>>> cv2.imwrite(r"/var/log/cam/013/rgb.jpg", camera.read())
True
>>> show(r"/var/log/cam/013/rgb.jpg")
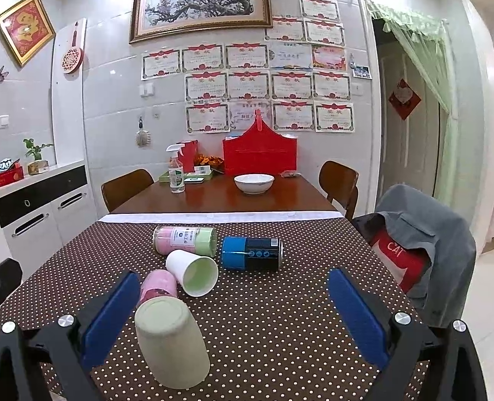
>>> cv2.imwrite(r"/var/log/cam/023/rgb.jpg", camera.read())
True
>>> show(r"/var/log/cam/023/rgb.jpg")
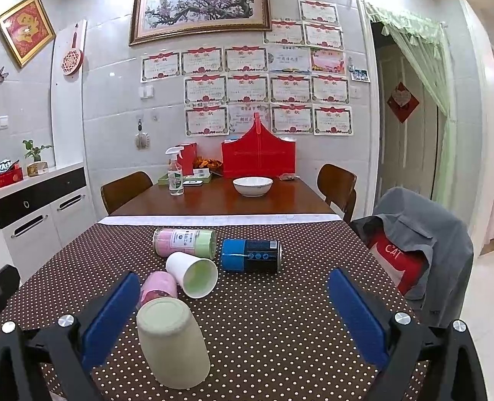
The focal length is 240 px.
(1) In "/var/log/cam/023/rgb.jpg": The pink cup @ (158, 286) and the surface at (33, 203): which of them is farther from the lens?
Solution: The surface at (33, 203)
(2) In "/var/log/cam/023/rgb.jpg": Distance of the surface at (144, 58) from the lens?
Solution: Approx. 1286 millimetres
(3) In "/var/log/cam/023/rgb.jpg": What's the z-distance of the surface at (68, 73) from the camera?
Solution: Approx. 1202 millimetres
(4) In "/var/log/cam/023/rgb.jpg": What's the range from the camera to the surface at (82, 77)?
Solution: Approx. 1292 millimetres
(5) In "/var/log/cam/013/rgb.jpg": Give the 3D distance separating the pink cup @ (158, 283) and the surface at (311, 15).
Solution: Approx. 1720 millimetres
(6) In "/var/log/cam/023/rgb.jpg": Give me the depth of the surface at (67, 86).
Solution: Approx. 1273 millimetres
